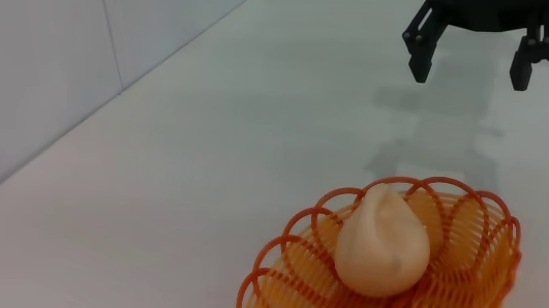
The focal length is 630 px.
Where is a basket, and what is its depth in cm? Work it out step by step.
Location: (467, 279)
Endpoints: (265, 247), (519, 247)
Size in the image = 519 - 265 = 254 px
Actual size ~ 15.0 cm
Depth = focal length * actual size / size in the image = 630 * 15.0 / 254 = 37.2 cm
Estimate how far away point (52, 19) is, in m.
0.56
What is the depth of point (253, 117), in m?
0.60
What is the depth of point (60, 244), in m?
0.44
